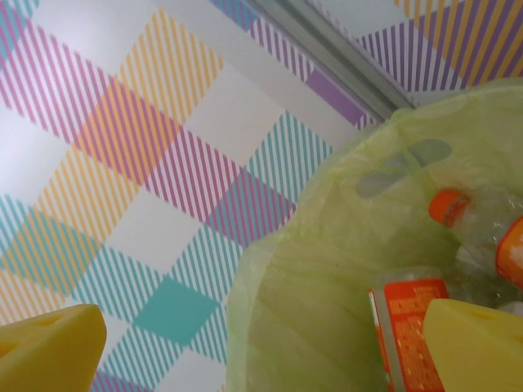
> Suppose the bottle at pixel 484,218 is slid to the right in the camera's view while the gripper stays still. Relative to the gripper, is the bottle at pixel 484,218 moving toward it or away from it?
Away from it
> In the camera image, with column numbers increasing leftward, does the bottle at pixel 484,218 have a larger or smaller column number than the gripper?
Smaller
